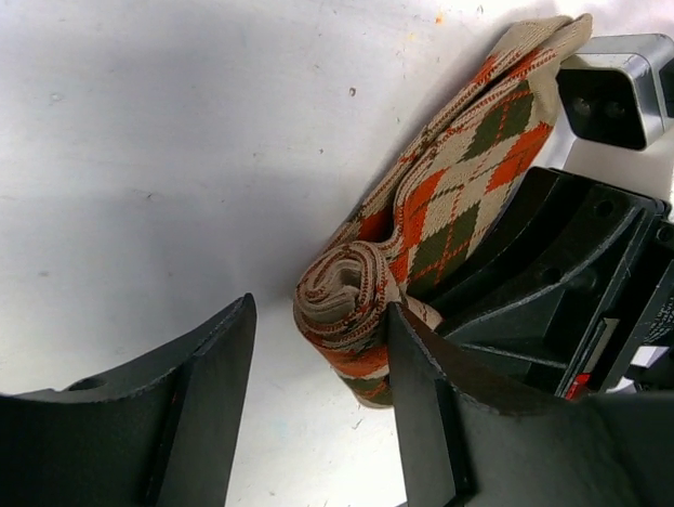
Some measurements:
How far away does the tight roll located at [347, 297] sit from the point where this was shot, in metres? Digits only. 0.146
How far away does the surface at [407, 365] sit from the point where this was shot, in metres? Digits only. 0.104
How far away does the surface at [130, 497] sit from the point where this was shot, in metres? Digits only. 0.066
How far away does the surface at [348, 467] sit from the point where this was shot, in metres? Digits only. 0.258
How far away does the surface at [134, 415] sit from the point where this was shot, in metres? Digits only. 0.062
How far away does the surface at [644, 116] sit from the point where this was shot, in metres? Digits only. 0.171
